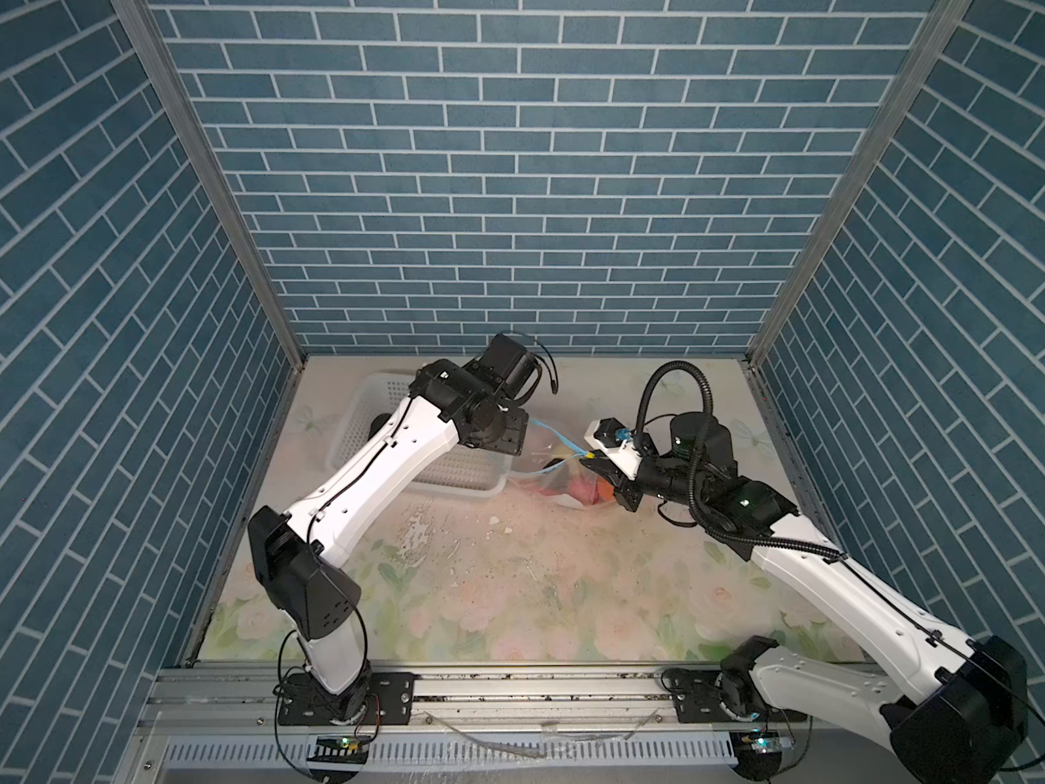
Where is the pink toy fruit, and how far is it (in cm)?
(586, 487), 79.1 cm
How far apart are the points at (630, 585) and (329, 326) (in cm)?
90.8
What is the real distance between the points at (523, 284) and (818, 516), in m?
0.813
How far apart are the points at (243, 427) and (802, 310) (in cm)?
126.6
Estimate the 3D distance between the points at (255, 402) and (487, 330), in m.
0.563
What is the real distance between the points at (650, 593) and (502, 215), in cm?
77.2
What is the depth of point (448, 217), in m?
0.972
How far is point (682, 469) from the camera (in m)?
0.602
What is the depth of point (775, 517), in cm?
53.6
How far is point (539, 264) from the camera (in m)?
1.059
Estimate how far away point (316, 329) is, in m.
1.212
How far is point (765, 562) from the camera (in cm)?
53.2
